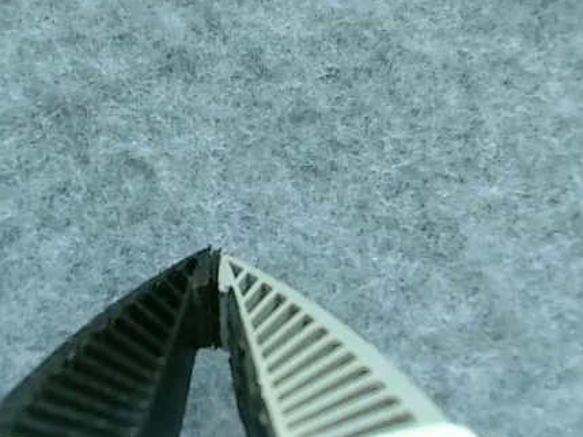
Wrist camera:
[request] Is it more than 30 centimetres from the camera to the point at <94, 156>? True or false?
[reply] False
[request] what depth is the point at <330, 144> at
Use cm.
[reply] That's 13.7 centimetres.
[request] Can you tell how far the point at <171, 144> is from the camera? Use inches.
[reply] Maybe 5.3 inches.
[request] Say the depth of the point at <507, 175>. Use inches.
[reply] Approximately 5.5 inches.
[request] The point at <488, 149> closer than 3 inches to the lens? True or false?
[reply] False
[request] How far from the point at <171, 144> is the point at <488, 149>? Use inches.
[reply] About 2.8 inches.
